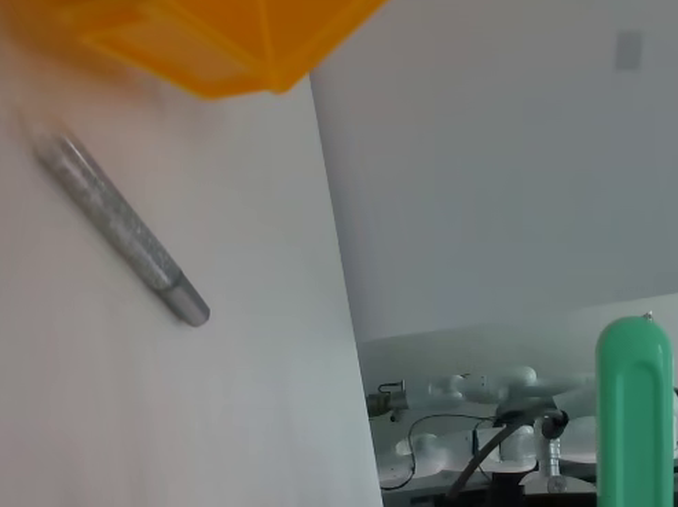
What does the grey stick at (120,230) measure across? Around 1.5 centimetres
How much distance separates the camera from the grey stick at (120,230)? Around 32.6 centimetres
